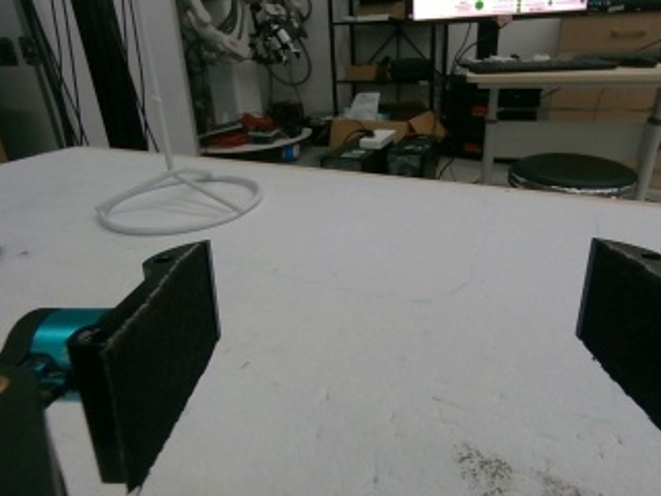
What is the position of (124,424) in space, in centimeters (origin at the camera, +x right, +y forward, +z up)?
(-2.9, 6.5, -2.5)

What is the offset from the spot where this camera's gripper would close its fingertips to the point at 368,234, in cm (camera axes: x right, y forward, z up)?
(1.4, 20.9, 1.6)

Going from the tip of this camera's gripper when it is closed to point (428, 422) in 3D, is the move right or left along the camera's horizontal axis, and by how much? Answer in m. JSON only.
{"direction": "right", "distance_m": 0.023}

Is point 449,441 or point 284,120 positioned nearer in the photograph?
point 449,441

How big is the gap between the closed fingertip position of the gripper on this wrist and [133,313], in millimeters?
61

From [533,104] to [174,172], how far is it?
2.45 metres

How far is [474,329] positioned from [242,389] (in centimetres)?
11.0

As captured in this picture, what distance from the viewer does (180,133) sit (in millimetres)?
2104

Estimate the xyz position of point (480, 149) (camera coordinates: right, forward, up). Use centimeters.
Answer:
(92.7, 273.4, 60.7)

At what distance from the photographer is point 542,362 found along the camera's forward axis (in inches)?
7.46

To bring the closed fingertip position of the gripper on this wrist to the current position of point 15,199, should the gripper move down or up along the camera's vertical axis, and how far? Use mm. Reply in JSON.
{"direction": "up", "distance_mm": 53}

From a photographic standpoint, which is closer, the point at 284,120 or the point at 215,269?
the point at 215,269

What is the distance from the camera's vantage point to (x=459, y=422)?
0.538ft

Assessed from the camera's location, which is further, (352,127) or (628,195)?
(352,127)

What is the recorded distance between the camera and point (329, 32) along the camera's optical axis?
116.04 inches

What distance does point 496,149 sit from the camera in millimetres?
1773

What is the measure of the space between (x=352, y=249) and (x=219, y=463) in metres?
0.17

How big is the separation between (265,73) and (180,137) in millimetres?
1267

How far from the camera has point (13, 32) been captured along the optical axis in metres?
1.53

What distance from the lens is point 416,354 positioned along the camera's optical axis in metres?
0.20

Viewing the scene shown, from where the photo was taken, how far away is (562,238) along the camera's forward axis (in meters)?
0.30

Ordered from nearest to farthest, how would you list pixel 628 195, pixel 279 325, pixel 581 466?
1. pixel 581 466
2. pixel 279 325
3. pixel 628 195

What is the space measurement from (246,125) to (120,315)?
274.6cm

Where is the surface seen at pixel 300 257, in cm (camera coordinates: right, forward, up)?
(-1.9, 29.3, -0.6)

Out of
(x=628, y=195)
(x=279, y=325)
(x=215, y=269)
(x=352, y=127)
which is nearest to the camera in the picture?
(x=279, y=325)

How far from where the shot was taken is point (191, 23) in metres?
2.37

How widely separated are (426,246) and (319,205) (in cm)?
11.5
